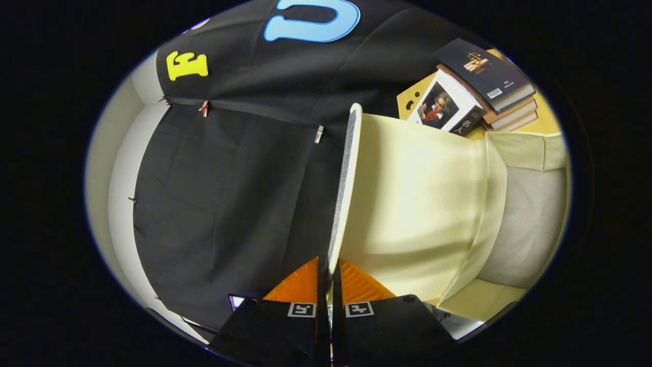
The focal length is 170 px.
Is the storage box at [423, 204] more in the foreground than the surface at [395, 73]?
Yes.
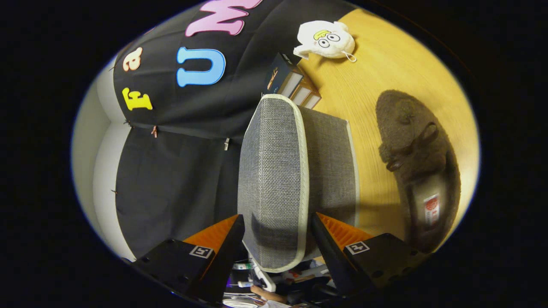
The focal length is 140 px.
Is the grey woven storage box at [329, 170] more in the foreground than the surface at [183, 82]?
Yes.
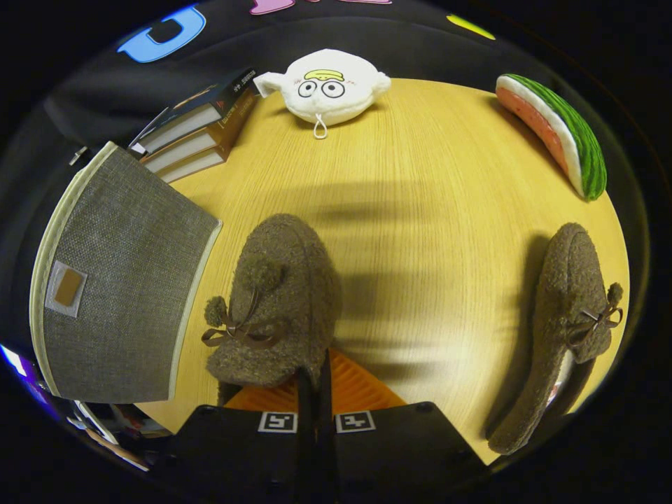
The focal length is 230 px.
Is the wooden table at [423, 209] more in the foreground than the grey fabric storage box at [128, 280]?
No.
